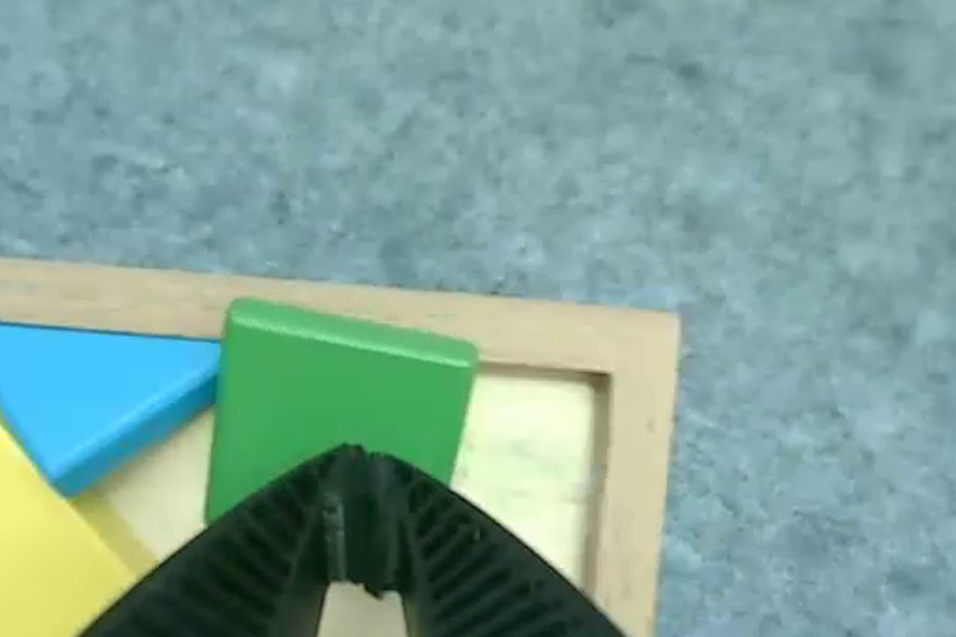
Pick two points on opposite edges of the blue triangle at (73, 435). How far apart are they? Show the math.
True size ≈ 2.5 cm
Edge pixels: (68, 496), (82, 330)
Size in the image = √((82 − 68)² + (496 − 330)²) = 167 px
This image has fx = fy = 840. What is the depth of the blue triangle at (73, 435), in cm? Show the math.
Depth = focal length × true size ÷ size in the image = 840 × 2.5 ÷ 167 = 12.6 cm
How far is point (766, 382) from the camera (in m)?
0.131
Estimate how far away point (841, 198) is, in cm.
12.8
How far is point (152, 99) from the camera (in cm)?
13.4
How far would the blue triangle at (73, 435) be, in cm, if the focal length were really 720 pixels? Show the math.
Depth = focal length × true size ÷ size in the image = 720 × 2.5 ÷ 167 = 10.8 cm
